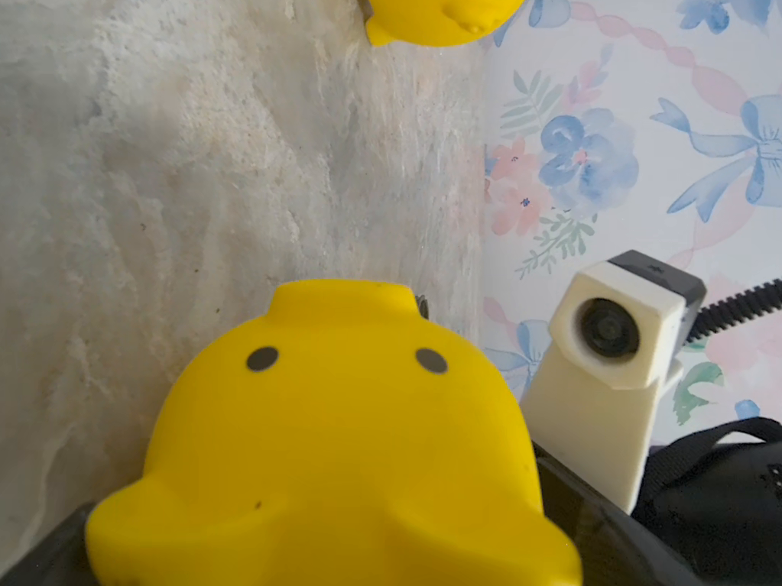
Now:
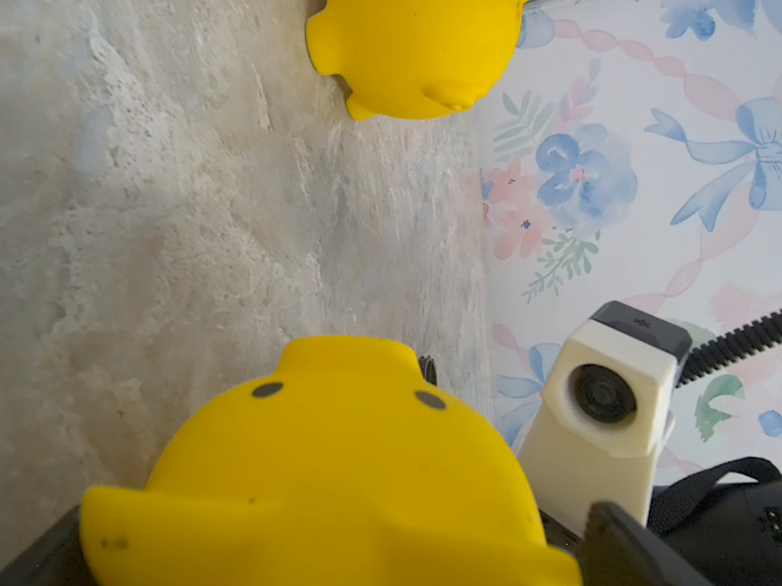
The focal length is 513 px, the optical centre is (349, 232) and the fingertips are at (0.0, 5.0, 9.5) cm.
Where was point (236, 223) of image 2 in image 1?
[257, 96]
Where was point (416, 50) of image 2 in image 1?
out of view
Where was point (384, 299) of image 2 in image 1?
[385, 227]
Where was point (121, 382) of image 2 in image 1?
[145, 198]
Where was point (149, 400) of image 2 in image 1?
[168, 225]
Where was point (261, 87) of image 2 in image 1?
out of view
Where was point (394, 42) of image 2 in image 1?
out of view
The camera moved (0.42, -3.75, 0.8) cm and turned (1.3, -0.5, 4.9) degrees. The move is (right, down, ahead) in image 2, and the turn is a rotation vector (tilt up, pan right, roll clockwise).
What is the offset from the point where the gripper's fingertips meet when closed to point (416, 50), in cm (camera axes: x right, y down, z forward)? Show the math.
Match in image 1: out of view, so can't triangulate
Estimated depth ≈ 23.6 cm
Right of the camera ≈ 3.1 cm
Down from the camera ≈ -7.8 cm
Offset = (right, down, depth) - fingertips = (3.1, -7.8, 23.6) - (0.0, 5.0, 9.5) = (3.1, -12.8, 14.1) cm
If I closed now, would that point be between the fingertips? no
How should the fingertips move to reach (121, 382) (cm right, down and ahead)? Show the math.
Match in image 1: (145, 198)
Lens distortion: small
With the camera's turn undone = (145, 198) rotated by (-1.3, 0.5, -4.9) degrees = (149, 227)
Parallax in y = 227 - 382 = -155 px
Pixels from centre = 227 - 232 = -5 px
Depth = (focal length * move down - pixels from centre * move ahead) / parallax = (513 * (-3.75) - (-5) * 0.8) / (-155) = (-1923.75 - (-4)) / (-155) = -1919.75 / (-155) = 12.4 cm
Right of the camera ≈ -5.5 cm
Down from the camera ≈ 3.4 cm
Offset = (right, down, depth) - fingertips = (-5.5, 3.4, 12.4) - (0.0, 5.0, 9.5) = (-5.5, -1.6, 2.9) cm
If I closed now, would that point be between the fingertips? no
